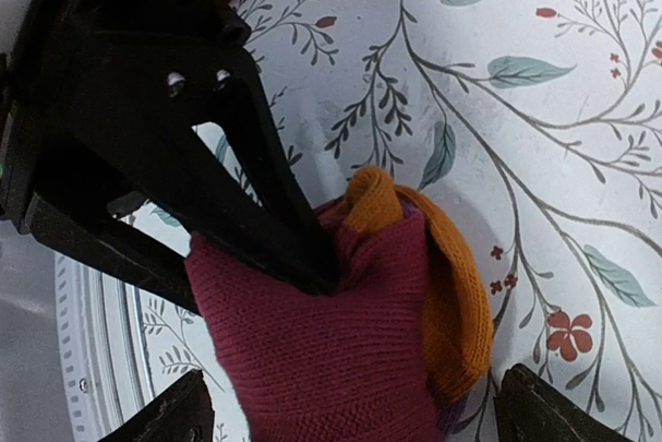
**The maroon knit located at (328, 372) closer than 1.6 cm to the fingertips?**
no

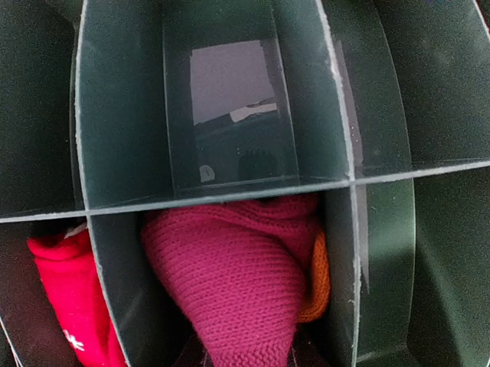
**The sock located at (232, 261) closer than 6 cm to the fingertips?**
yes

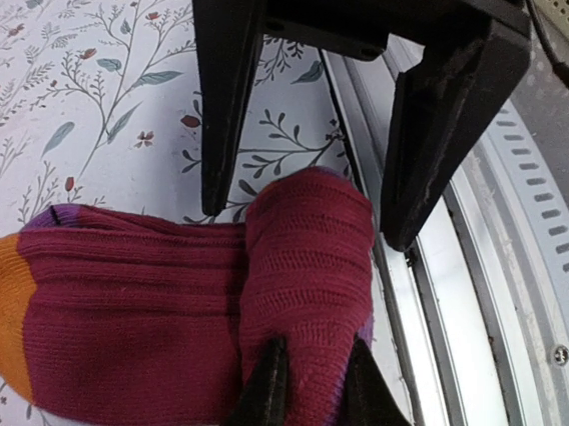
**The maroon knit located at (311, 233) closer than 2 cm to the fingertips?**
no

